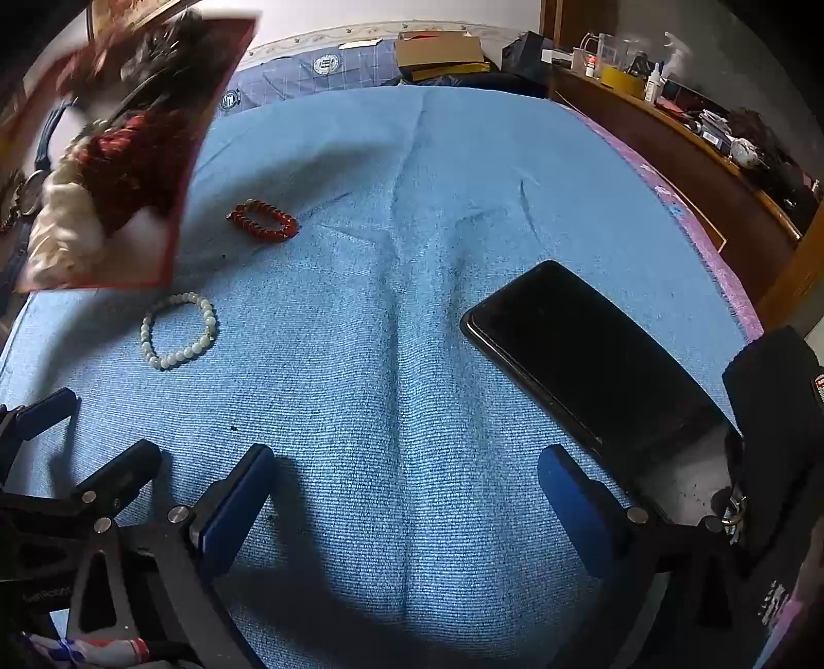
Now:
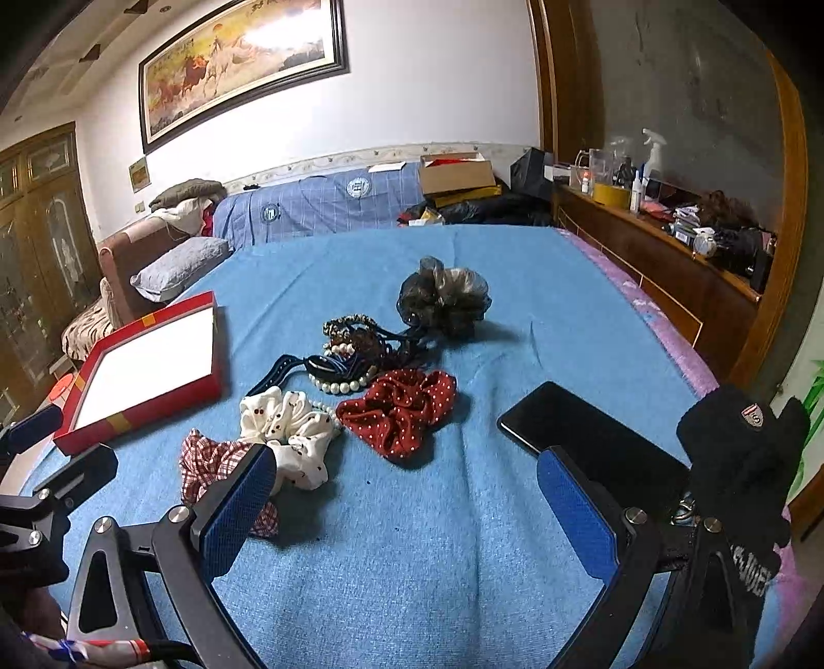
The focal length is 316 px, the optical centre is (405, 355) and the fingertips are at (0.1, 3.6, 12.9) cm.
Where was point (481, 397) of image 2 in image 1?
[437, 273]
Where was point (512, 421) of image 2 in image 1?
[483, 319]
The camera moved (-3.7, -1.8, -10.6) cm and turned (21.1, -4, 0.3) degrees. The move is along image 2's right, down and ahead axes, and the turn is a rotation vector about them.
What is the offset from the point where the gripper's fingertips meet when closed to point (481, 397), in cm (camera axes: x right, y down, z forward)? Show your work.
Same point in image 1: (437, 273)
Lens distortion: small
Corrected for the turn = (437, 273) rotated by (-21.1, 4, -0.3) degrees = (458, 391)
Shift in x = 458 - 481 = -23 px
Pixels from centre = 458 - 405 = 53 px
Depth = (focal length * move right - pixels from centre * move ahead) / shift = (316 * (-3.7) - 53 * (-10.6)) / (-23) = (-1169.2 - (-561.8)) / (-23) = -607.4 / (-23) = 26.4 cm
Right of the camera ≈ 6.5 cm
Down from the camera ≈ 3.6 cm
From the fingertips = (right, down, depth) - fingertips = (6.5, 3.6, 26.4) - (0.1, 3.6, 12.9) = (6.4, 0.0, 13.5) cm
Between the fingers? no
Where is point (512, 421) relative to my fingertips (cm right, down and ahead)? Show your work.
Same point in image 1: (483, 319)
Lens distortion: too large to triangulate
Estimated depth ≈ 23.7 cm
Right of the camera ≈ 8.4 cm
Down from the camera ≈ 5.3 cm
From the fingertips = (right, down, depth) - fingertips = (8.4, 5.3, 23.7) - (0.1, 3.6, 12.9) = (8.3, 1.7, 10.8) cm
Between the fingers? no
